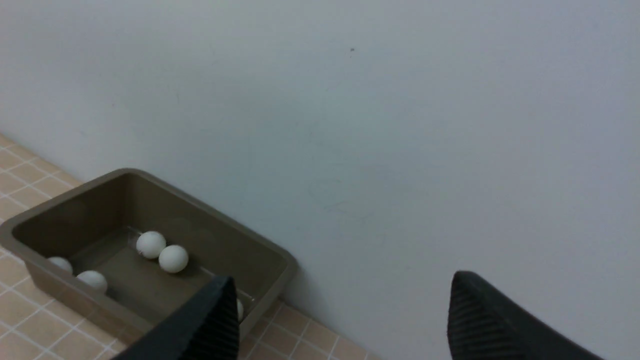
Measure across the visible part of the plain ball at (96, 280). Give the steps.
True size ~ 3.4 cm
Endpoints: (82, 272), (107, 286)
Apparent size = sqrt((107 - 82)**2 + (286 - 272)**2) = 29 px
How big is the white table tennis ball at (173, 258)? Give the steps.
True size ~ 4.0 cm
Endpoints: (167, 271), (180, 246)
Apparent size = sqrt((180 - 167)**2 + (271 - 246)**2) = 28 px
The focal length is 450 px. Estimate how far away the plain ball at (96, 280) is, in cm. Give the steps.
Depth = focal length * true size / apparent size = 450 * 3.4 / 29 = 52.8 cm
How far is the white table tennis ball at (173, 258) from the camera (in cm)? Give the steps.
Depth = focal length * true size / apparent size = 450 * 4.0 / 28 = 64.3 cm
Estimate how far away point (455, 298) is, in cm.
11.4
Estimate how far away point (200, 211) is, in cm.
66.8
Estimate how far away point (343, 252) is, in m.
0.633
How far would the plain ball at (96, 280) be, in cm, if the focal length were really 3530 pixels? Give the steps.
Depth = focal length * true size / apparent size = 3530 * 3.4 / 29 = 413.9 cm
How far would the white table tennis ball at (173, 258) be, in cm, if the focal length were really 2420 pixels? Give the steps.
Depth = focal length * true size / apparent size = 2420 * 4.0 / 28 = 345.7 cm
